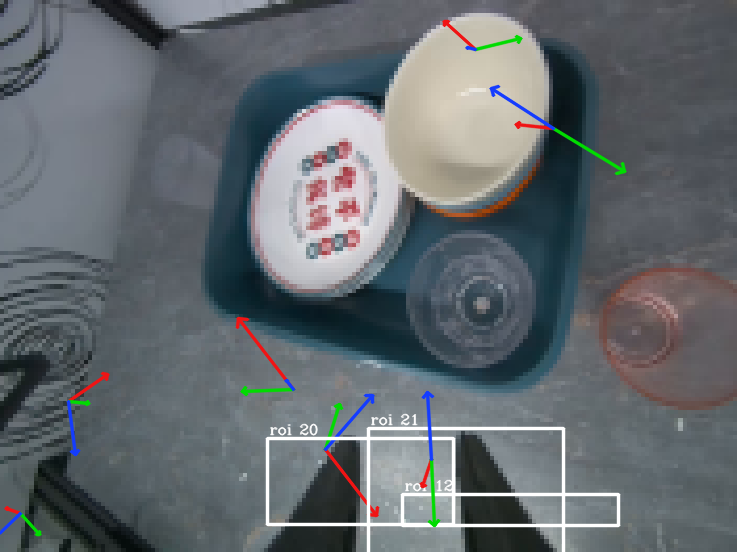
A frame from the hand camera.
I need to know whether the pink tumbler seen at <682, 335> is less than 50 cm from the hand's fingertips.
yep
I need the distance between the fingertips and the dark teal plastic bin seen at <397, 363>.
roughly 14.5 cm
